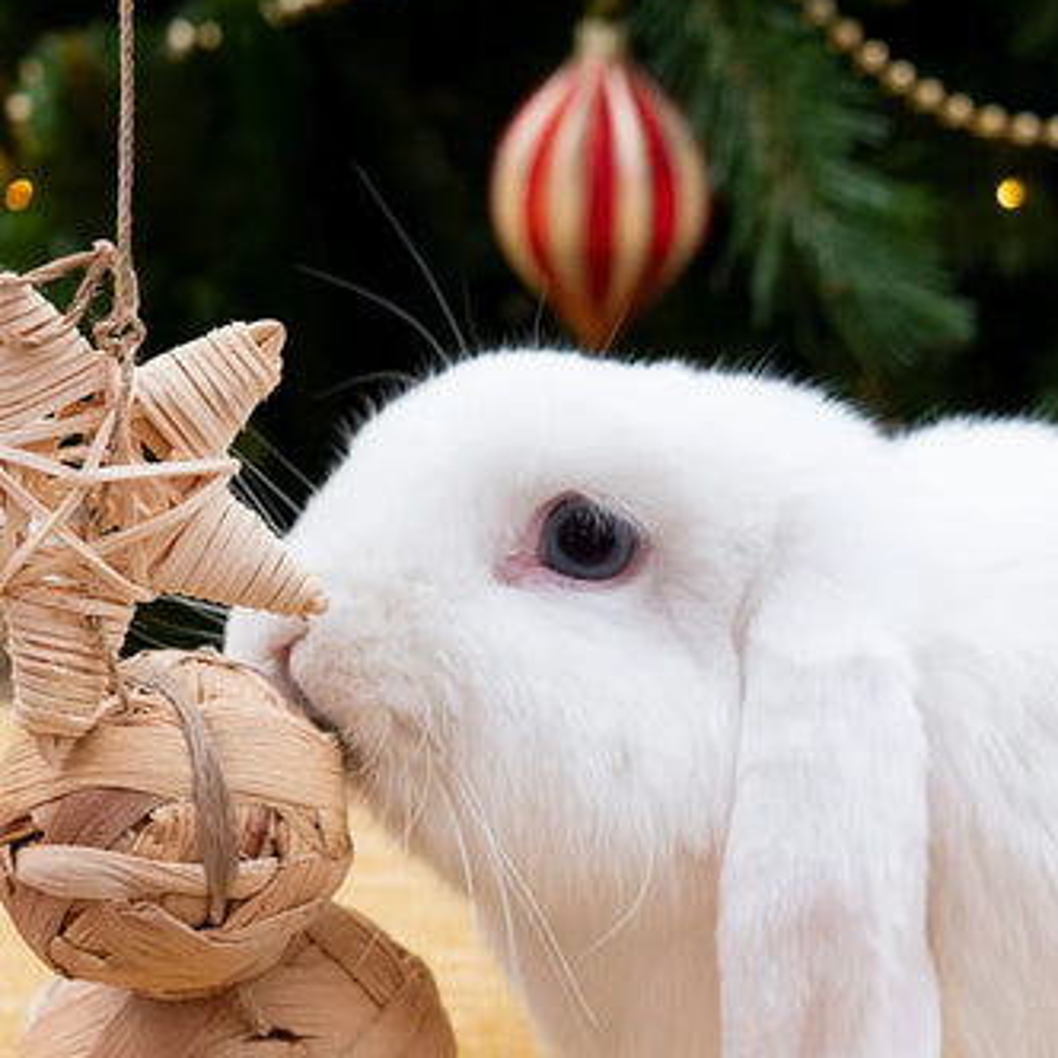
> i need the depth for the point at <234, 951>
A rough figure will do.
I'd estimate 52 cm.
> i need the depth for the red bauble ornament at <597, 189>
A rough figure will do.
I'd estimate 83 cm.
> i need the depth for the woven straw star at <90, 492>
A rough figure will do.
I'd estimate 50 cm.
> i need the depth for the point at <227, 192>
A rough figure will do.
I'd estimate 92 cm.
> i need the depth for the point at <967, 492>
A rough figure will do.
I'd estimate 58 cm.
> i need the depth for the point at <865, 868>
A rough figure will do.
I'd estimate 52 cm.
